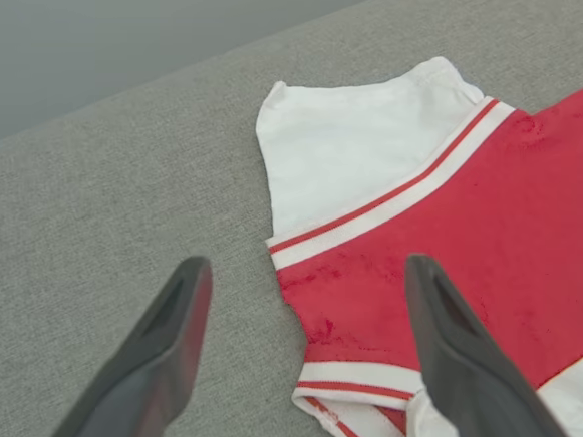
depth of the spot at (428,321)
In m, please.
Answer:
0.089 m.
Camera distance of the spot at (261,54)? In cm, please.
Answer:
36.4 cm.
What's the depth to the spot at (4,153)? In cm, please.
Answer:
32.9 cm.
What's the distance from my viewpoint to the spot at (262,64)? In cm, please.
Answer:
35.5 cm.
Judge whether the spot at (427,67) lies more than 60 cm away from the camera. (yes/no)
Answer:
No.
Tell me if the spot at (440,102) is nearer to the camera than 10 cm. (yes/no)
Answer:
No.
